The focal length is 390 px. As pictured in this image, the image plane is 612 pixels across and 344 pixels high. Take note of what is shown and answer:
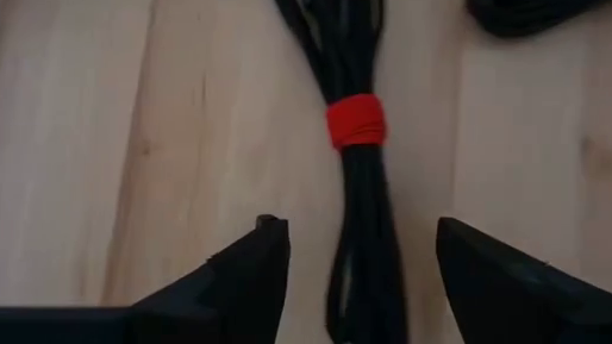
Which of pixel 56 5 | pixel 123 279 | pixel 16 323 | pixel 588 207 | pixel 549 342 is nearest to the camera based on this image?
pixel 16 323

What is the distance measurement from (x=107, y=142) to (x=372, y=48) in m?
0.122

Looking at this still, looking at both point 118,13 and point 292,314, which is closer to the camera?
point 292,314

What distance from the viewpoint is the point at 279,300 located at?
0.318 ft

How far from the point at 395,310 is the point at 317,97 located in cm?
9.0

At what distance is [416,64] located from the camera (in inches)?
6.24

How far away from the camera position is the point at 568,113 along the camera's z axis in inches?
5.74

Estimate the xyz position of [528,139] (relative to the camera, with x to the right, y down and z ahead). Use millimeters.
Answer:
(89, -13, 147)

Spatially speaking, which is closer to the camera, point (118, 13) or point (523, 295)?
point (523, 295)

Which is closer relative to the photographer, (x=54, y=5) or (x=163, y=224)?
(x=163, y=224)

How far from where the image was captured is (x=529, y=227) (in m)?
0.143

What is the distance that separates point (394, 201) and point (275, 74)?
7.4 centimetres

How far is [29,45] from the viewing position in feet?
0.624

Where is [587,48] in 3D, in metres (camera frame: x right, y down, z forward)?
(0.115, -0.051, 0.148)

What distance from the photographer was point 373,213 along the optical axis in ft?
0.455

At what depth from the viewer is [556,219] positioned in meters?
0.141

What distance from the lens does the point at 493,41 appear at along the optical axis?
0.154 meters

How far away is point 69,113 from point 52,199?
39 millimetres

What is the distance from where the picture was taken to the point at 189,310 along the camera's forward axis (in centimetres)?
5.9

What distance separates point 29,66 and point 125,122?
0.058 metres

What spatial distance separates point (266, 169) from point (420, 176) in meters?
0.064

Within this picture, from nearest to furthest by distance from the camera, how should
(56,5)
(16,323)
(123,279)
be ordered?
(16,323) → (123,279) → (56,5)

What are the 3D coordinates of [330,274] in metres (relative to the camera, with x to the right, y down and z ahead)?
(0.010, 0.040, 0.150)
